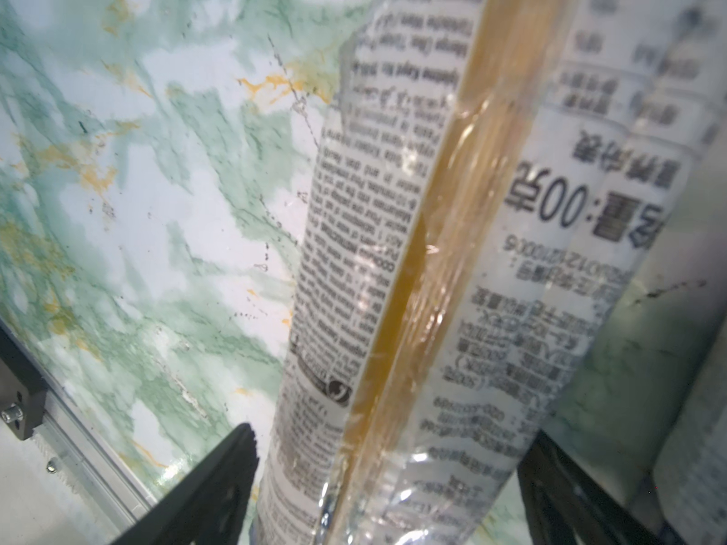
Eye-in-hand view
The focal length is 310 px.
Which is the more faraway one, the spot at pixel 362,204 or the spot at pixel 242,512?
The spot at pixel 242,512

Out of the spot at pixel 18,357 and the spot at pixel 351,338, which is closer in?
The spot at pixel 351,338

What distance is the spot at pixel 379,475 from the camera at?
7.9 centimetres

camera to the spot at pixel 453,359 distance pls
6.8 centimetres

